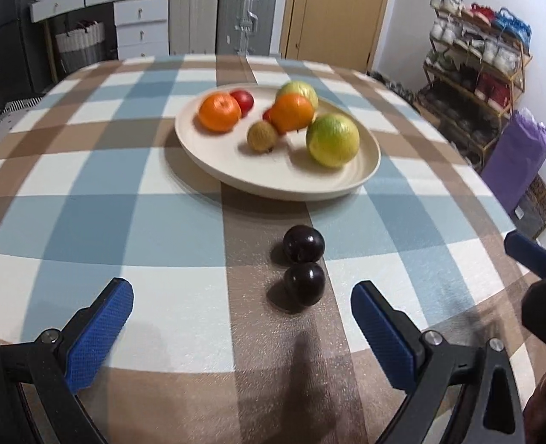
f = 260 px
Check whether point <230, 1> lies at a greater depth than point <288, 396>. yes
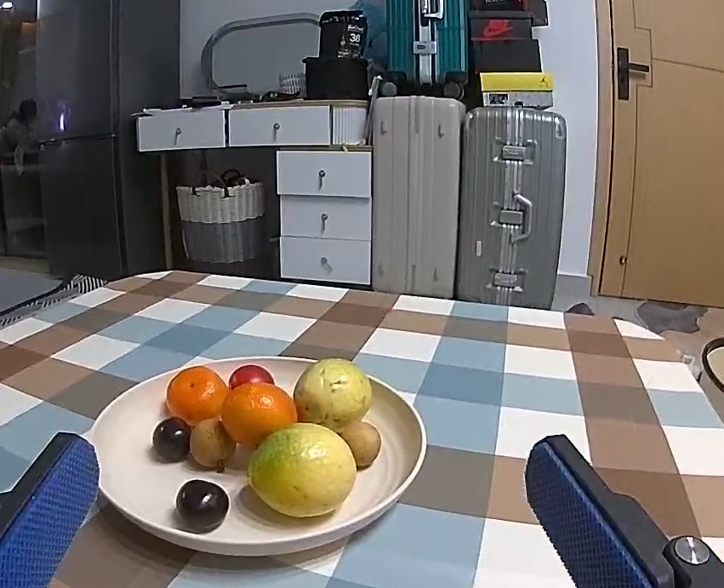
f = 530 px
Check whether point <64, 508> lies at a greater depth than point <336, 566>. no
